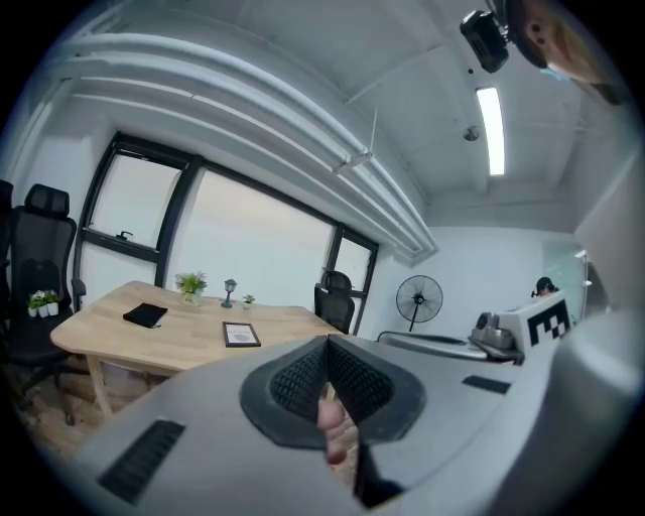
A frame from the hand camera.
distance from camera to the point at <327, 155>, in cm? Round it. 104 centimeters.
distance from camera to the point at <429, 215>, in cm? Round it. 271 centimeters.
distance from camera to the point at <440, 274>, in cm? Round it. 232 centimeters.
